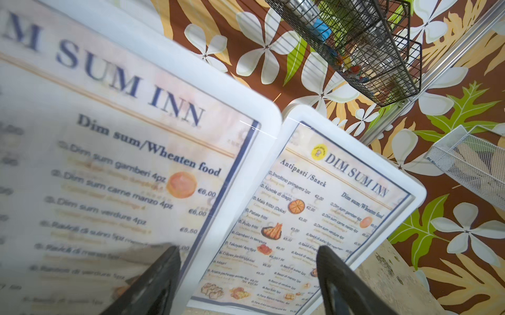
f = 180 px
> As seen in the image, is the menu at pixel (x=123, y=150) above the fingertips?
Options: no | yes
yes
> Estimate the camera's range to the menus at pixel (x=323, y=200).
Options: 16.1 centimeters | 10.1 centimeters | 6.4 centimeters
16.1 centimeters
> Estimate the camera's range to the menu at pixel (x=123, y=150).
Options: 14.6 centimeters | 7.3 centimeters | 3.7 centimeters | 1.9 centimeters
7.3 centimeters
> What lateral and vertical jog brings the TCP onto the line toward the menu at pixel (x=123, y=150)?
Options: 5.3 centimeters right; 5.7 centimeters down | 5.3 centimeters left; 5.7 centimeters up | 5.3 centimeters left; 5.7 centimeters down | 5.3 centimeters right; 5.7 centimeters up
5.3 centimeters left; 5.7 centimeters up
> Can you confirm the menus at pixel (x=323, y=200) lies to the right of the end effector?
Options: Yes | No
Yes
